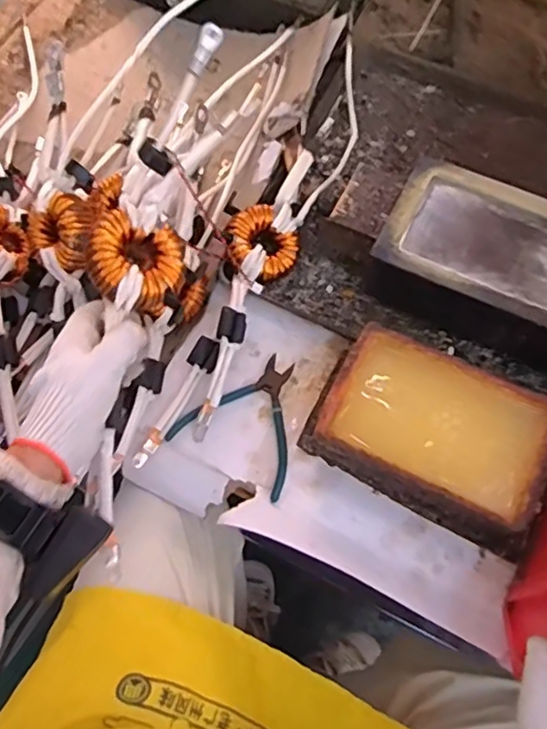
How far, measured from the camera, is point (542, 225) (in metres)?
0.64

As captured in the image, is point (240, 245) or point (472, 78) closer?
point (240, 245)

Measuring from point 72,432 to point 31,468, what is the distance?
0.126ft

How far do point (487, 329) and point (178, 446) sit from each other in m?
0.33

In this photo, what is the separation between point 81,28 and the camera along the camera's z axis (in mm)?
908

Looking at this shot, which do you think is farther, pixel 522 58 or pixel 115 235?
pixel 522 58

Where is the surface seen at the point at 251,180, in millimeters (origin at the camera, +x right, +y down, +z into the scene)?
(-27, -215, 749)

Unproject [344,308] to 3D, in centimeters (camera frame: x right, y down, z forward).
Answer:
(7.7, -6.0, 68.2)

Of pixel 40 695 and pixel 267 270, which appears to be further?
pixel 267 270

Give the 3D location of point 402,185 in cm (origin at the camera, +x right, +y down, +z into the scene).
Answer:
(13.1, -18.1, 65.4)

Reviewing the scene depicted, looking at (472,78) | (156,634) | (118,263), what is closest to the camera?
(118,263)

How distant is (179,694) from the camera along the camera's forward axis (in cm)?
54.5

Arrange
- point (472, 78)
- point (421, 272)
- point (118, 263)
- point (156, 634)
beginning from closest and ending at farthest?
point (118, 263) → point (156, 634) → point (421, 272) → point (472, 78)

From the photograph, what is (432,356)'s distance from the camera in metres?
0.59

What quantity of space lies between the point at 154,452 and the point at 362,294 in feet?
0.93

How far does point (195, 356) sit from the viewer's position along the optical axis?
0.64 m

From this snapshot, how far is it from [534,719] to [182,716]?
1.015 feet

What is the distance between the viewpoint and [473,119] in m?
0.80

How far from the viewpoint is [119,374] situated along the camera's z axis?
0.46 meters

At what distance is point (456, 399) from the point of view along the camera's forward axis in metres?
0.56

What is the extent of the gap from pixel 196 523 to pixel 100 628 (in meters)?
0.14

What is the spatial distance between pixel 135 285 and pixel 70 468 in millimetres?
153

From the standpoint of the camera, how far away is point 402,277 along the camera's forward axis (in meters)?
0.68
